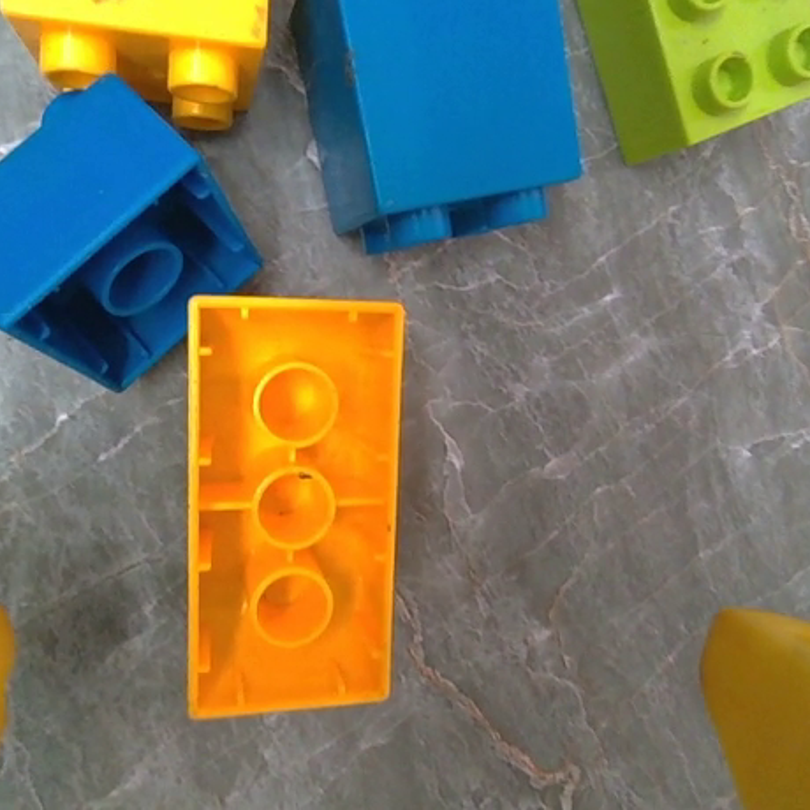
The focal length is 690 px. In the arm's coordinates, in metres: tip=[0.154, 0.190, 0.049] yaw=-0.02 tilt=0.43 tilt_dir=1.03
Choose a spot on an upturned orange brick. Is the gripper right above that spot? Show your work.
Upturned orange brick: pixel (294, 511)
Where the gripper would land: (337, 594)
Error right in the picture ≈ -0.006 m
Error up in the picture ≈ 0.014 m
Picture right, in the arm's axes = (cos(yaw), sin(yaw)) = (cos(-0.02), sin(-0.02)) = (1.000, -0.020)
Picture up, in the arm's axes = (-sin(yaw), cos(yaw)) = (0.020, 1.000)
Move = error right × picture right + error up × picture up = -0.006 × (1.000, -0.020) + 0.014 × (0.020, 1.000) = (-0.006, 0.014) m
Target = tip + move = (0.154, 0.190) + (-0.006, 0.014) = (0.148, 0.204) m
Distance to move = √((-0.006)² + 0.014²) = 0.015 m
Lined up (within 0.02 m)? 0.015 < 0.02, so yes
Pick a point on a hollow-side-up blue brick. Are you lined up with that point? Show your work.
Hollow-side-up blue brick: pixel (88, 256)
Where the gripper would land: (337, 594)
Error right in the picture ≈ -0.034 m
Error up in the picture ≈ 0.051 m
Picture right, in the arm's axes = (cos(yaw), sin(yaw)) = (cos(-0.02), sin(-0.02)) = (1.000, -0.020)
Picture up, in the arm's axes = (-sin(yaw), cos(yaw)) = (0.020, 1.000)
Move = error right × picture right + error up × picture up = -0.034 × (1.000, -0.020) + 0.051 × (0.020, 1.000) = (-0.033, 0.052) m
Target = tip + move = (0.154, 0.190) + (-0.033, 0.052) = (0.121, 0.242) m
Distance to move = √((-0.033)² + 0.052²) = 0.062 m
Lined up (within 0.02 m)? 0.062 ≥ 0.02, so no
